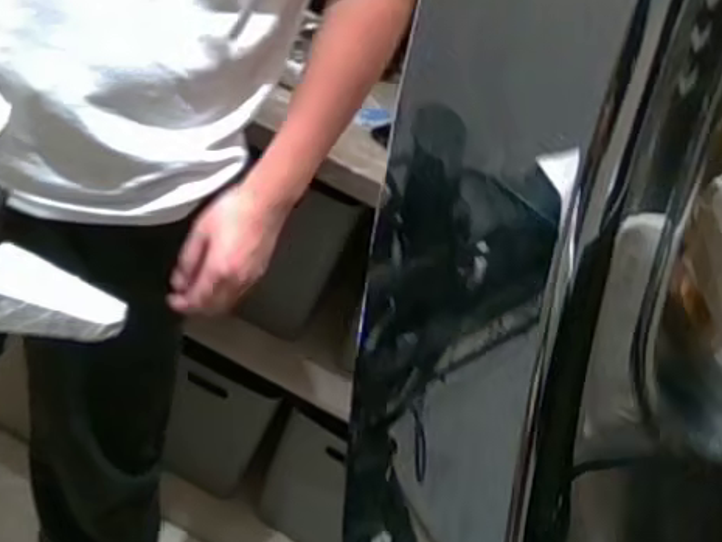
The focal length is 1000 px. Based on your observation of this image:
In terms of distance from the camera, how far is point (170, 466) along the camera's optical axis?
6.022ft

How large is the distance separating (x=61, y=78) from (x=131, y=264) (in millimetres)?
250

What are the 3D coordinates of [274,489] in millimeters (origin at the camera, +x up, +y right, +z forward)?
(-384, -160, 1779)

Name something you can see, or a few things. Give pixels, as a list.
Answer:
- open dryer door [565,232]

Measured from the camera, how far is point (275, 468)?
176.6cm

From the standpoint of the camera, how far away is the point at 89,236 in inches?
40.60

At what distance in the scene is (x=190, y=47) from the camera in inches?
34.57

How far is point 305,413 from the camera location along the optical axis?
1689mm

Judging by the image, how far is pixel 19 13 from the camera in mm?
857

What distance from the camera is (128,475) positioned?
1309mm

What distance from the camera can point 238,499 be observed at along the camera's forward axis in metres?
1.862

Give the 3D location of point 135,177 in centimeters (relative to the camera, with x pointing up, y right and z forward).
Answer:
(9.0, -22.0, 95.7)
